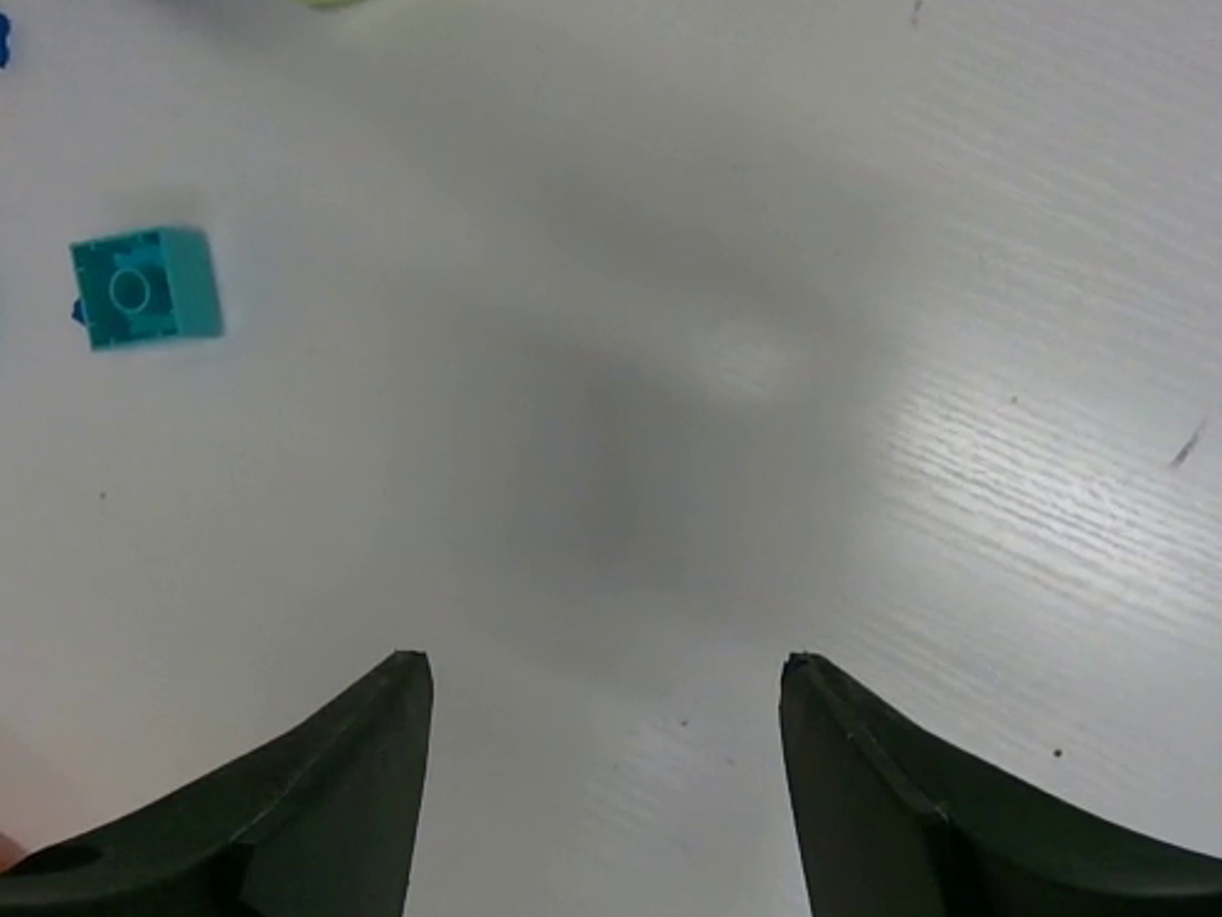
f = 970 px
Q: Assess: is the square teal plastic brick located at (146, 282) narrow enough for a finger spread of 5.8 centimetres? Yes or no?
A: yes
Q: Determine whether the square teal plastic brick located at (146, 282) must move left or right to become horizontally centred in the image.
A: right
